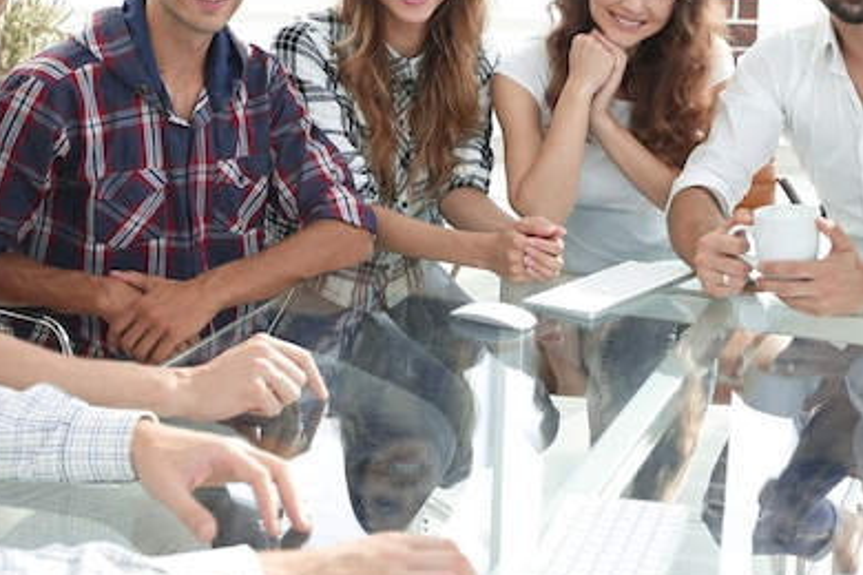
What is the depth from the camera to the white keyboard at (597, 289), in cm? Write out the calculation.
Edge pixels: (535, 311), (682, 263)
Actual size across the line of sight ≈ 23.5 cm
Size in pixels = √((682 − 535)² + (311 − 263)²) = 155 px
Focal length ≈ 1440 px
Distance = focal length × actual size ÷ size in pixels = 1440 × 23.5 ÷ 155 = 218.3 cm
